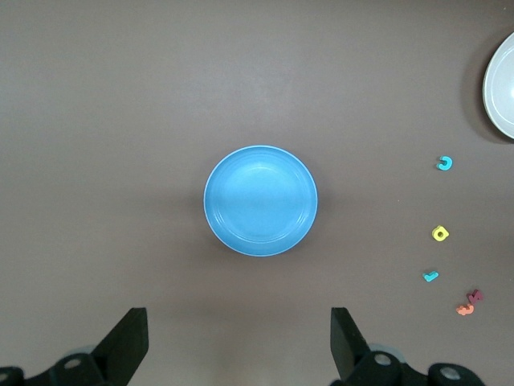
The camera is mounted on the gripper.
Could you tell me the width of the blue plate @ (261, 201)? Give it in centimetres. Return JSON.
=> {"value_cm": 20}
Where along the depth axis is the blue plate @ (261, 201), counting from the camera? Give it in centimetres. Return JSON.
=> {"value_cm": 56}
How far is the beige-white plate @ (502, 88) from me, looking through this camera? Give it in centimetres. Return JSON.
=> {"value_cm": 53}
